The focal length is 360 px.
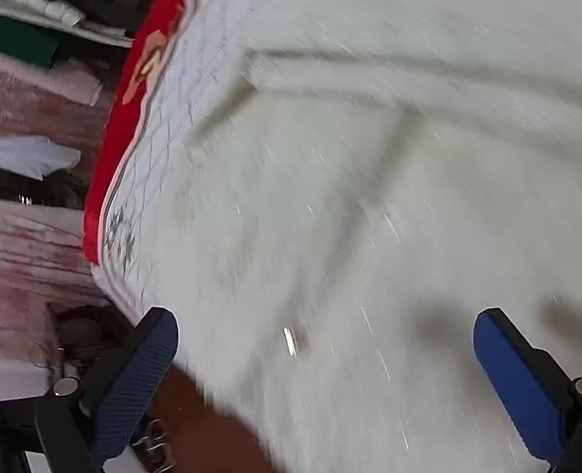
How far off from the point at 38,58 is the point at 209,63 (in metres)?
1.29

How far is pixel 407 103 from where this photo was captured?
0.670 ft

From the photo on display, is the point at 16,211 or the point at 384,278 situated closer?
the point at 384,278

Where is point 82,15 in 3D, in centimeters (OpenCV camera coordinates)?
(-91.5, -90.3, 112.5)

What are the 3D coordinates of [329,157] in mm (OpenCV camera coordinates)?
(26, -54, 242)

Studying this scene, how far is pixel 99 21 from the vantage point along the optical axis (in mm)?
1212

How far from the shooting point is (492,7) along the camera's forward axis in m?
0.17

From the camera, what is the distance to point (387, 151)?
210 millimetres

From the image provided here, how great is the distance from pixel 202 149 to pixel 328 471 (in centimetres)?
31.7

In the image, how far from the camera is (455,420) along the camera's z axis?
0.503 feet

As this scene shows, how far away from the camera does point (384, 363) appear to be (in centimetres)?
18.8

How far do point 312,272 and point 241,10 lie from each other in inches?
13.22

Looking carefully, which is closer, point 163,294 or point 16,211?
point 163,294

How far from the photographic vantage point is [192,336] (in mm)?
333

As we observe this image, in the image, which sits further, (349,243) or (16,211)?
(16,211)

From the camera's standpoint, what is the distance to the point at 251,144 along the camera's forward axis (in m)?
0.30

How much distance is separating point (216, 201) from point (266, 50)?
154 millimetres
